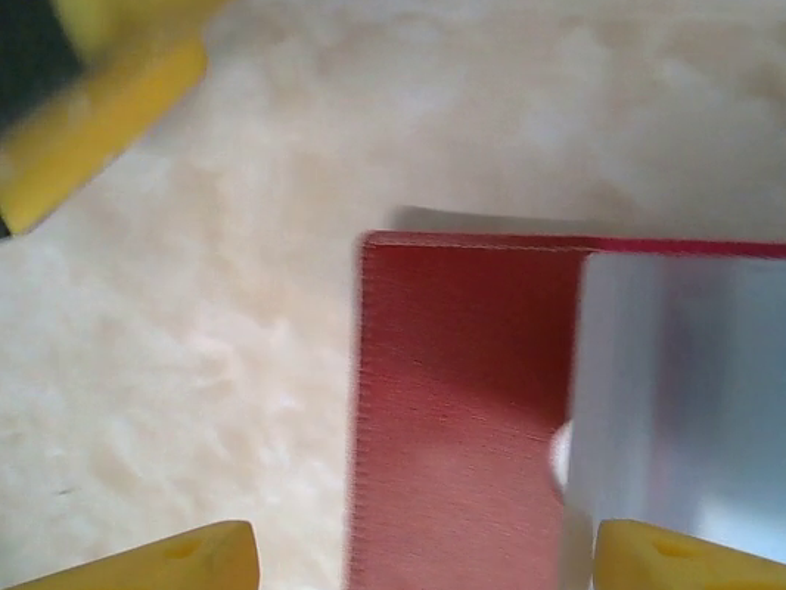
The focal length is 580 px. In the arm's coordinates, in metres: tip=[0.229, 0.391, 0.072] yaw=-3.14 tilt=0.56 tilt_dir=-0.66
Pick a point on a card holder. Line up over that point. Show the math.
Card holder: at (460, 441)
Where the gripper would land: (518, 454)
Error right in the image ≈ -0.015 m
Error up in the image ≈ 0.002 m
Image right, in the arm's axes = (cos(yaw), sin(yaw)) = (cos(-3.14), sin(-3.14)) = (-1.000, -0.002)
Image up, in the arm's axes = (-sin(yaw), cos(yaw)) = (0.002, -1.000)
Move = error right × image right + error up × image up = -0.015 × (-1.000, -0.002) + 0.002 × (0.002, -1.000) = (0.015, -0.002) m
Target = tip + move = (0.229, 0.391) + (0.015, -0.002) = (0.244, 0.389) m
Distance to move = √(0.015² + (-0.002)²) = 0.015 m
Lined up before moving (within 0.02 m)? 0.015 < 0.02, so yes
